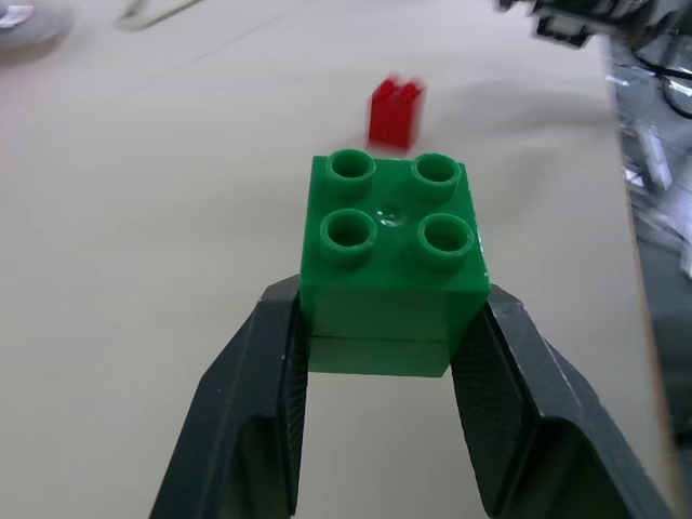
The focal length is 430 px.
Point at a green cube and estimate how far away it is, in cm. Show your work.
Position in the image: (395, 285)
Edge pixels: (302, 259), (486, 268)
Span in pixels = √((486 - 302)² + (268 - 259)²) = 184 px
Physical span ≈ 3.3 cm
Distance from the camera = focal length × physical span / span in pixels = 430 × 3.3 / 184 = 7.7 cm
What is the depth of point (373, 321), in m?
0.08
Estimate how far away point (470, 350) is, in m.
0.08
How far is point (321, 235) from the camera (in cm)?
7.3
